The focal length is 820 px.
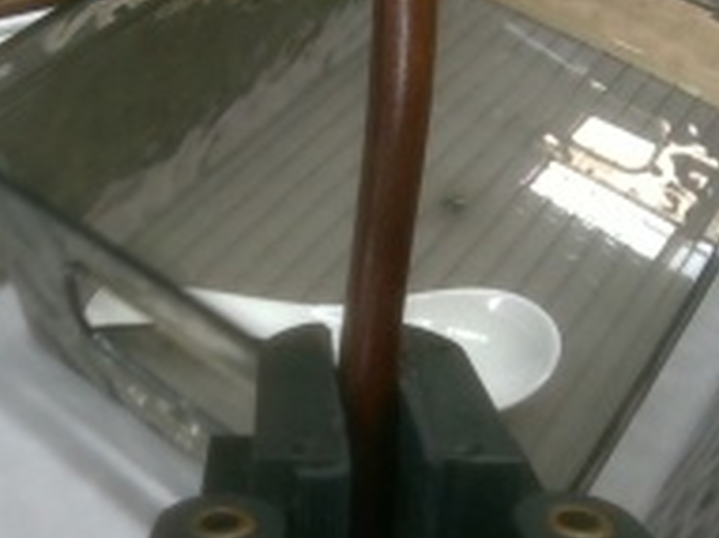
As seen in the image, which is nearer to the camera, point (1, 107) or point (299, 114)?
point (1, 107)

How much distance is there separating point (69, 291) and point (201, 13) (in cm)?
10.3

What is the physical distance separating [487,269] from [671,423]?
0.240ft

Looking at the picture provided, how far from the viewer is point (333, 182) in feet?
0.956

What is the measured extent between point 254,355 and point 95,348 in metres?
0.071

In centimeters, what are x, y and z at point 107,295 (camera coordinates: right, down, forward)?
(-6.3, 0.7, 19.8)

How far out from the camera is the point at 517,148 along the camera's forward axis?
31.5 cm

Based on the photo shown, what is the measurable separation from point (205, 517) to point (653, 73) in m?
0.331

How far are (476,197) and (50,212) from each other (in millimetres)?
164

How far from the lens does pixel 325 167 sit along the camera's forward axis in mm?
295

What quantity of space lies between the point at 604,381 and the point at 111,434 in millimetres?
147

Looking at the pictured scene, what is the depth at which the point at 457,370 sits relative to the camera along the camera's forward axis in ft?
0.303

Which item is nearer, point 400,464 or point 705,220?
point 400,464

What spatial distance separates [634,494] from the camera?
0.761 ft

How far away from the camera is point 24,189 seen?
175mm

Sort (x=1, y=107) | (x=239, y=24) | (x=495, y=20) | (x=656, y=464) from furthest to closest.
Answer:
(x=495, y=20) → (x=239, y=24) → (x=656, y=464) → (x=1, y=107)

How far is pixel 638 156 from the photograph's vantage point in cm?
32.2

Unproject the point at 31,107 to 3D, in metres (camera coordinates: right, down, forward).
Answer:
(-0.084, -0.041, 0.206)

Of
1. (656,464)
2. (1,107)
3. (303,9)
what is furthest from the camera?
(303,9)

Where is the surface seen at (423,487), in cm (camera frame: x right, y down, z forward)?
(0.6, 2.0, 7.6)

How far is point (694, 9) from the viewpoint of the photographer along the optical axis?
13.20 inches

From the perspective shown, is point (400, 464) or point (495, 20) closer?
point (400, 464)

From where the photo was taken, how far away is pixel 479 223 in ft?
0.946
